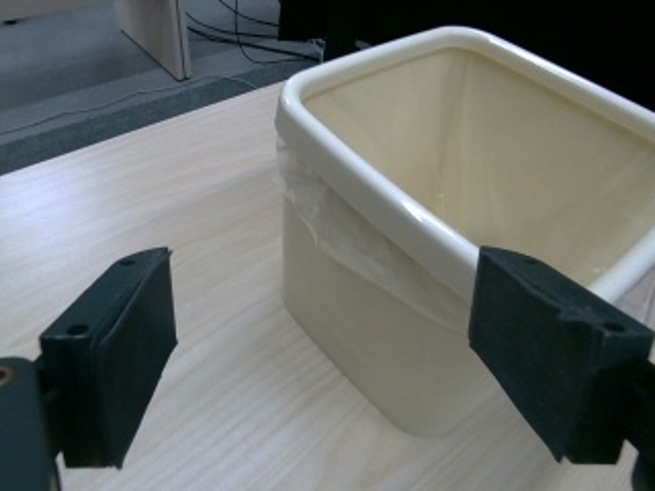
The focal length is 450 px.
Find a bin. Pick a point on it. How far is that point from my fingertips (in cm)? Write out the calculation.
Where the fingertips would meet: pixel (328, 275), depth ~ 11.4 cm
Bin: pixel (457, 148), depth ~ 30.6 cm
Forward = object depth - fingertip depth = 30.6 - 11.4 = 19.2 cm
Right of the fingertips ~ 10.5 cm
Down from the fingertips ~ -7.5 cm
Distance = sqrt(forward**2 + right**2 + down**2) = sqrt(19.2**2 + 10.5**2 + (-7.5)**2) = 23.1 cm
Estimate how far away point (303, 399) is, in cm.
26.3
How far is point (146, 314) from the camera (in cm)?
8.3
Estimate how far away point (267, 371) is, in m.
0.27
